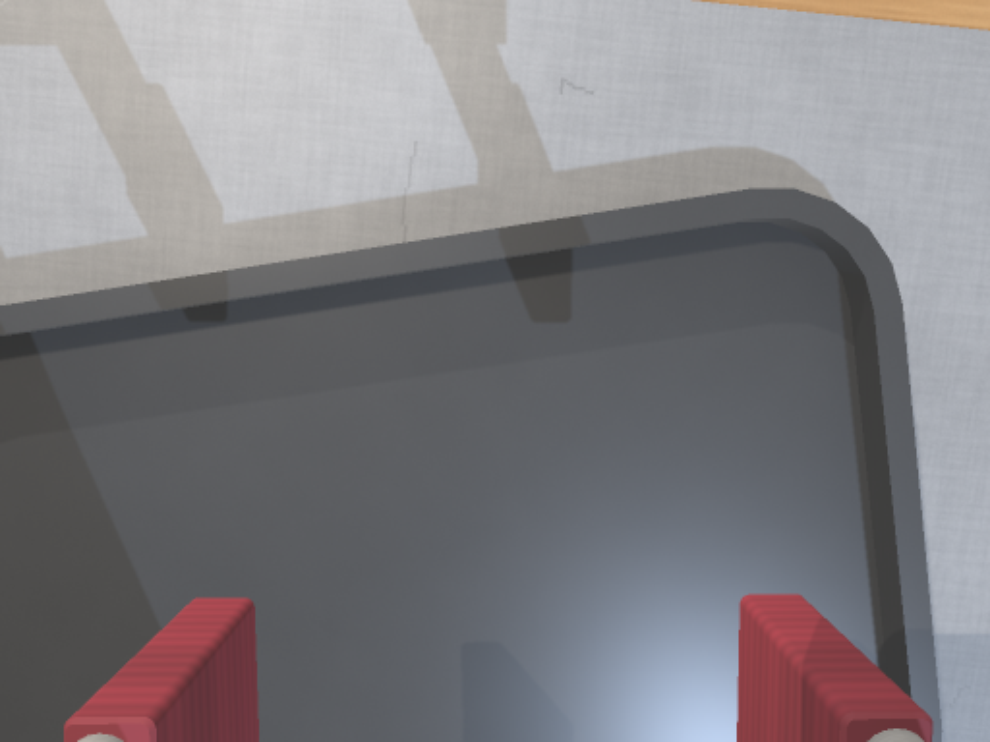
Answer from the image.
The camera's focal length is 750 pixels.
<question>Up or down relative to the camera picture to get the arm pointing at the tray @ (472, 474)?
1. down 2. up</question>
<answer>2</answer>
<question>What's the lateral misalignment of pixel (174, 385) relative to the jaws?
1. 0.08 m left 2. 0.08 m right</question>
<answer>1</answer>
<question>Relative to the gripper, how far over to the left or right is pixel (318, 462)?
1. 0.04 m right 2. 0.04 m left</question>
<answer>2</answer>
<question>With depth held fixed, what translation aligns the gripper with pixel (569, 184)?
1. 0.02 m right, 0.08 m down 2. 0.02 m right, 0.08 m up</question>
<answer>2</answer>
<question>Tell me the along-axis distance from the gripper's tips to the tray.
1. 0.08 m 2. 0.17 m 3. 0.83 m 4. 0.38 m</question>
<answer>1</answer>
